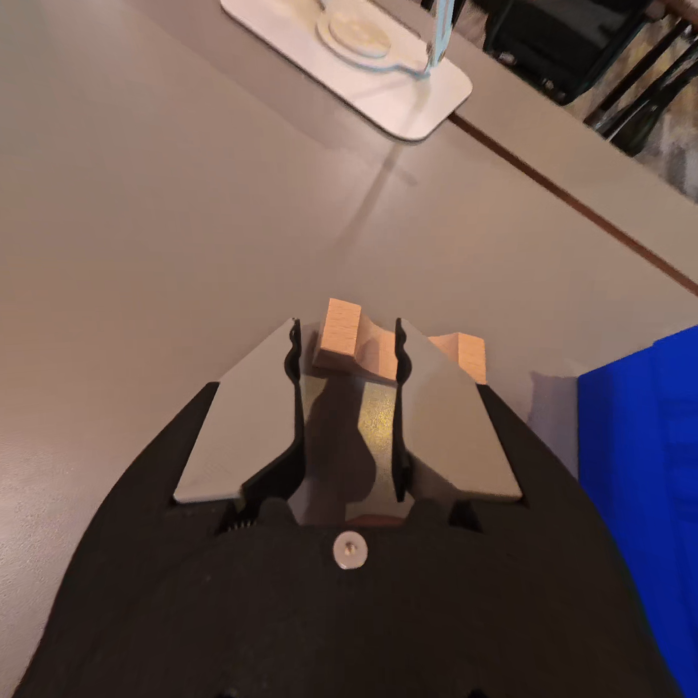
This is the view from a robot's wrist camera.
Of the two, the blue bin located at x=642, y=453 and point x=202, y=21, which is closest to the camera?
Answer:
the blue bin located at x=642, y=453
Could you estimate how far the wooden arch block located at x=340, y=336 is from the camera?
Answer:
14.4 centimetres
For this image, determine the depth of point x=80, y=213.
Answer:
16.2 centimetres
